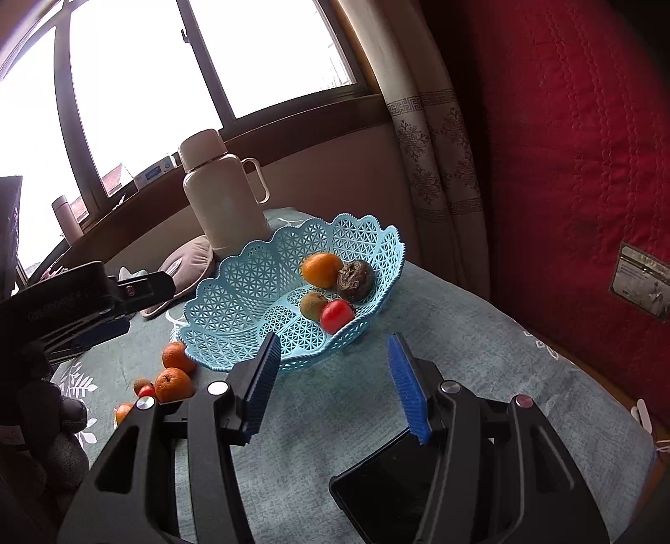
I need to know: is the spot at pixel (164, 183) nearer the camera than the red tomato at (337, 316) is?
no

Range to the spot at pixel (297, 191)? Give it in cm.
The camera is 75.5 cm from the spot at pixel (297, 191).

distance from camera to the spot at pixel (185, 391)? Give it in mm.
About 190 mm.

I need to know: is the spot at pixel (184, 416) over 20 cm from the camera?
no

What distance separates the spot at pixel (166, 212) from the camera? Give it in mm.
It's roughly 596 mm from the lens.

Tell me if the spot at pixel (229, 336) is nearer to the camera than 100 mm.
no

